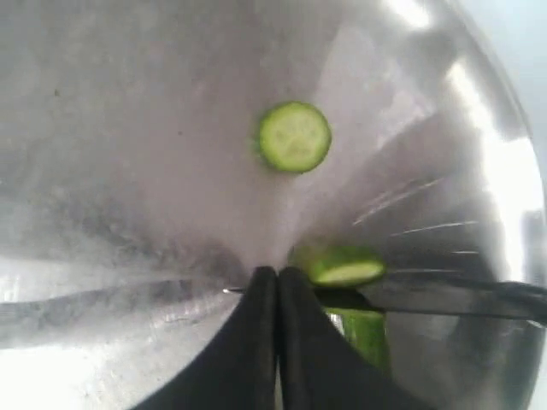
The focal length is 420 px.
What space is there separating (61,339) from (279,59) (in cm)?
11.6

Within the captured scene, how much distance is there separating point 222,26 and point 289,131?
43 mm

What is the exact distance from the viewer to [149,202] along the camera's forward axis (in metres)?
0.136

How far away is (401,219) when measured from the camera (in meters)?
0.172

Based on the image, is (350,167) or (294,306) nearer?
(294,306)

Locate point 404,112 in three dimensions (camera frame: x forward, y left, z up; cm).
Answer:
(17.3, -5.4, 3.0)

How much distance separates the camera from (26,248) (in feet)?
0.408

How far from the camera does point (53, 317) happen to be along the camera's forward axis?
0.414 feet

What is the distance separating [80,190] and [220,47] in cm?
6.5

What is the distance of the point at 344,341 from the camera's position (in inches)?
3.13

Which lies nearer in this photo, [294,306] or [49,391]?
[294,306]

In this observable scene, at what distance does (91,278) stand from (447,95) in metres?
0.152

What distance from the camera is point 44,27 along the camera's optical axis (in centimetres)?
12.2

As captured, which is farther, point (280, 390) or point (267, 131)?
point (267, 131)

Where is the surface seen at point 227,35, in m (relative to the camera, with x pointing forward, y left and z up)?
(0.145, 0.015, 0.052)

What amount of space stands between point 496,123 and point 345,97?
0.070m

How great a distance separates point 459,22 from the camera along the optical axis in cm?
17.0

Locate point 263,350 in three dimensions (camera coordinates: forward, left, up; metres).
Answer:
(0.076, 0.002, -0.030)

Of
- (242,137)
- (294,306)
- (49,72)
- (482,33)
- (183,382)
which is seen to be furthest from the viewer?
(482,33)

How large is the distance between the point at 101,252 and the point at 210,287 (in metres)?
0.037

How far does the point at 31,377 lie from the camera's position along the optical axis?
0.124 m

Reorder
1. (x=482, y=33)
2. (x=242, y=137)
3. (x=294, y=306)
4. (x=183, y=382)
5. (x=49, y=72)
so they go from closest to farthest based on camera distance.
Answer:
(x=183, y=382) → (x=294, y=306) → (x=49, y=72) → (x=242, y=137) → (x=482, y=33)

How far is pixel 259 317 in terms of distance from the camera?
0.088 metres
